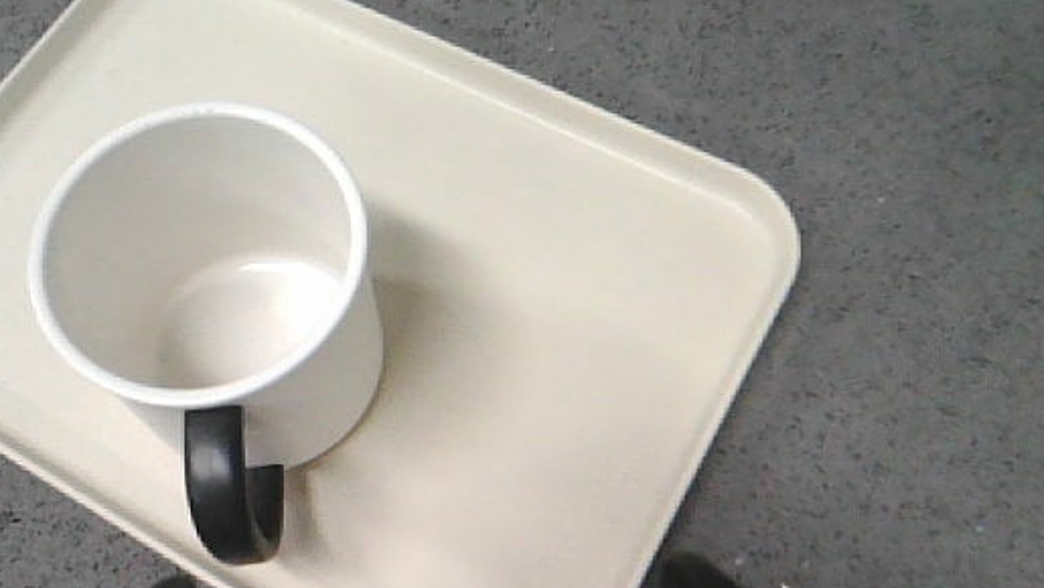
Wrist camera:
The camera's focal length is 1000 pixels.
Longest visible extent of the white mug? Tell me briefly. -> About 11.7 cm.
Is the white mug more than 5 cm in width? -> Yes
